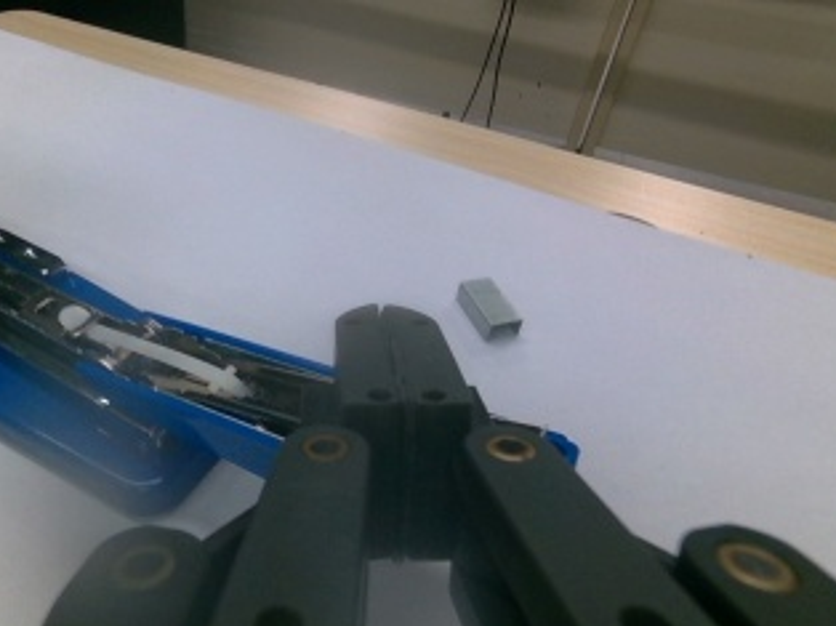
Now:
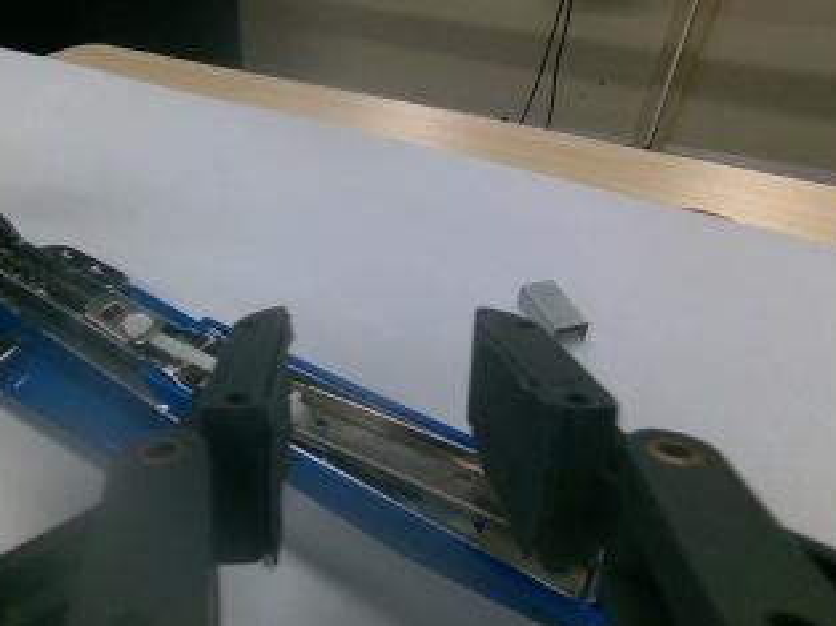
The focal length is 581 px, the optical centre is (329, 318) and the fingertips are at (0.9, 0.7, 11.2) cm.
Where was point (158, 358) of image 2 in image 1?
[95, 350]
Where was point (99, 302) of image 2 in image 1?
[36, 299]
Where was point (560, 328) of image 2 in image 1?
[495, 325]
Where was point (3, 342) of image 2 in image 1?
out of view
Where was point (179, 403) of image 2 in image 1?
[120, 396]
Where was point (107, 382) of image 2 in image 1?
[44, 376]
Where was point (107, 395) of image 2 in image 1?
[43, 384]
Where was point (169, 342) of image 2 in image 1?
[107, 333]
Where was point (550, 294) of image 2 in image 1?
[487, 291]
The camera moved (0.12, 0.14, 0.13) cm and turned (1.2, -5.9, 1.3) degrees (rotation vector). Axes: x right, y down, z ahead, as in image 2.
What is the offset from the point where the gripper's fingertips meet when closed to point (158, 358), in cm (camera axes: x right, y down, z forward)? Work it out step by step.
Same point in image 1: (95, 350)
Lens distortion: small
Without the rotation = (95, 350) rotated by (-1.2, 5.9, -1.3) degrees = (163, 365)
Parallax in y = 365 − 358 = 7 px, too small to triangulate
Depth ≈ 14.9 cm
Right of the camera = (x − centre x) × depth / focal length = (158 − 329) × 14.9 / 581 = -4.4 cm
Down from the camera = (y − centre y) × depth / focal length = (358 − 318) × 14.9 / 581 = 1.0 cm
From the fingertips = (right, down, depth) − fingertips = (-4.4, 1.0, 14.9) − (0.9, 0.7, 11.2) = (-5.3, 0.3, 3.7) cm
Between the fingers? no
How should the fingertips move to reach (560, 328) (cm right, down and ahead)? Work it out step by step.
Same point in image 1: (495, 325)
Lens distortion: small
Without the rotation = (495, 325) rotated by (-1.2, 5.9, -1.3) degrees = (562, 333)
Parallax in y = 333 − 328 = 5 px, too small to triangulate
Depth ≈ 18.7 cm
Right of the camera = (x − centre x) × depth / focal length = (560 − 329) × 18.7 / 581 = 7.4 cm
Down from the camera = (y − centre y) × depth / focal length = (328 − 318) × 18.7 / 581 = 0.3 cm
From the fingertips = (right, down, depth) − fingertips = (7.4, 0.3, 18.7) − (0.9, 0.7, 11.2) = (6.5, -0.4, 7.5) cm
Between the fingers? no
